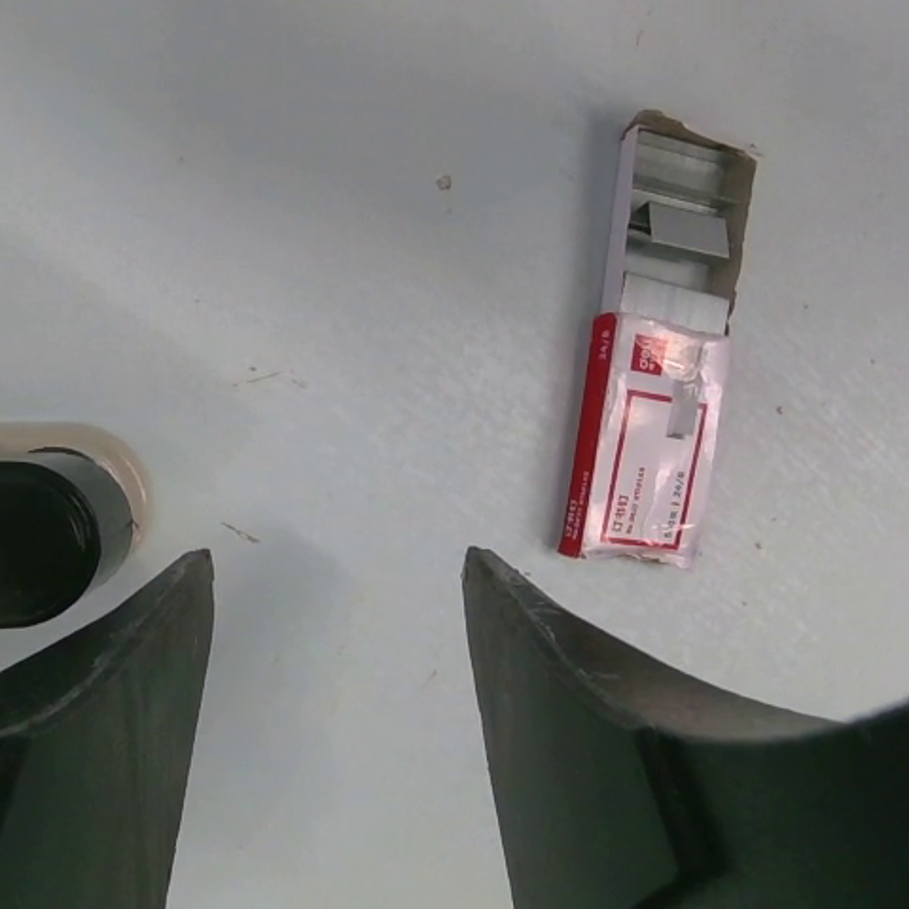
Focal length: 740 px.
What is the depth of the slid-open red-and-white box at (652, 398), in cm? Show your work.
Physical size ≈ 12.3 cm
Endpoints: (628, 555), (693, 133)
Size in the image = sqrt((693 - 628)^2 + (555 - 133)^2) = 427 px
Depth = focal length * physical size / size in the image = 740 * 12.3 / 427 = 21.3 cm
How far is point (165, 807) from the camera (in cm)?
9.8
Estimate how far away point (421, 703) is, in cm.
20.6
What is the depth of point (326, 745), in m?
0.199
